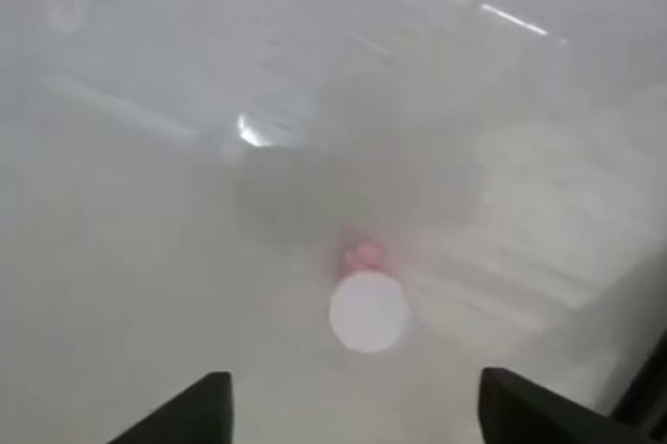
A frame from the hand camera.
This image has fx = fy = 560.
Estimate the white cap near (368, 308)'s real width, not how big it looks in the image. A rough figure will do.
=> To fit around the white cap near (368, 308), the fingers should spread 3 centimeters.
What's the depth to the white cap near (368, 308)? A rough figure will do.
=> Looking through the camera, the white cap near (368, 308) is about 19 centimeters away.
